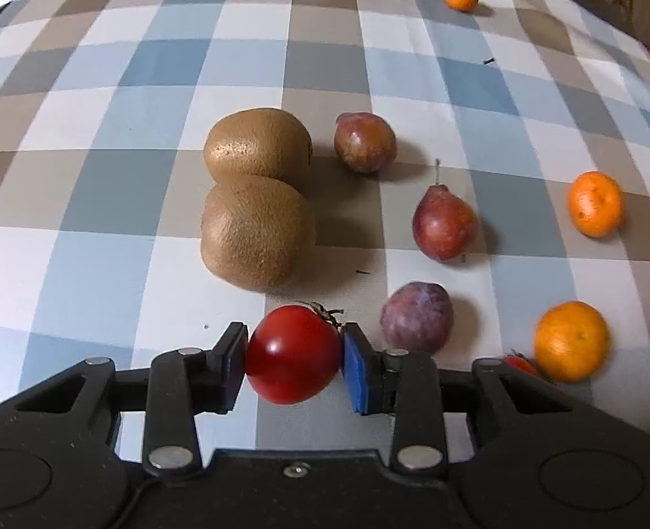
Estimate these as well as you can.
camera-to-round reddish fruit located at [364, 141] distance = 23.4 centimetres
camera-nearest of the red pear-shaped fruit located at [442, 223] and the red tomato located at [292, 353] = the red tomato
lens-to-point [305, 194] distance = 24.6 centimetres
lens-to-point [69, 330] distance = 19.2 centimetres
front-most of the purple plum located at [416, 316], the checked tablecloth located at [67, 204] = the purple plum
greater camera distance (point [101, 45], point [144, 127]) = point [101, 45]
